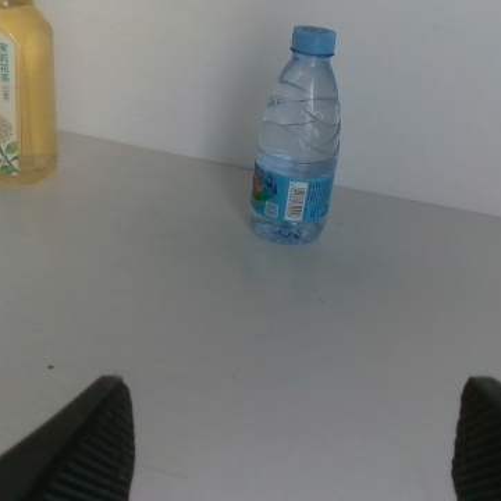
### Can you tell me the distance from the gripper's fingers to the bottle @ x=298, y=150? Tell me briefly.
Approximately 381 millimetres.

